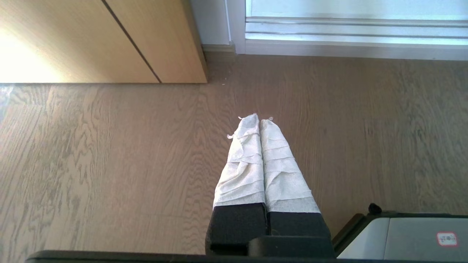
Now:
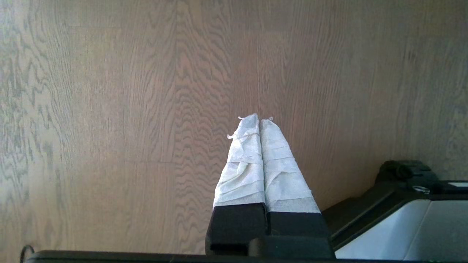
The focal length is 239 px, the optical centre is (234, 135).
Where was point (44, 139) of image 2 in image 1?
[75, 193]
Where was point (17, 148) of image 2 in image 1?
[50, 201]
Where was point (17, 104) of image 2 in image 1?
[63, 163]
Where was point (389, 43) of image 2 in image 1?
[352, 123]
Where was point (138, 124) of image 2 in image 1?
[157, 181]
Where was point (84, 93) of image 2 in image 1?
[118, 156]
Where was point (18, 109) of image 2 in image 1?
[62, 167]
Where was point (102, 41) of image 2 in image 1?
[141, 119]
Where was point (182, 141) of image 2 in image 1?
[192, 197]
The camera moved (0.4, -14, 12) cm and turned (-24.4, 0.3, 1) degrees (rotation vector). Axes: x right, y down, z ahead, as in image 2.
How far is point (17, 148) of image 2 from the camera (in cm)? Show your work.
Same point in image 1: (50, 201)
Lens distortion: small
With the camera's turn undone = (50, 201) rotated by (24.4, -0.3, -1) degrees = (53, 101)
Shift in y = 101 - 148 = -47 px
Pixels from centre = 101 - 135 = -34 px
Depth = (focal length × move down - pixels from centre × move ahead) / shift = (239 × (-14) - (-34) × 12) / (-47) = (-3346 - (-408)) / (-47) = -2938 / (-47) = 62.5 cm
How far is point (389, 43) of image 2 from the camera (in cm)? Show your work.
Same point in image 1: (352, 123)
Lens distortion: small
With the camera's turn undone = (352, 123) rotated by (24.4, -0.3, -1) degrees = (364, 10)
Shift in y = 10 - 43 = -33 px
Pixels from centre = 10 - 135 = -125 px
Depth = (focal length × move down - pixels from centre × move ahead) / shift = (239 × (-14) - (-125) × 12) / (-33) = (-3346 - (-1500)) / (-33) = -1846 / (-33) = 55.9 cm
